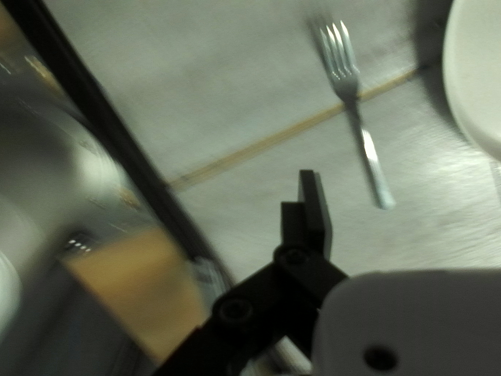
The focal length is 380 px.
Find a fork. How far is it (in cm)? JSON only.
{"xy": [335, 46], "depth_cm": 31.4}
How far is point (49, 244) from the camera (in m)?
0.27
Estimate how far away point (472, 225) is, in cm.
39.6
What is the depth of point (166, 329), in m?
0.45
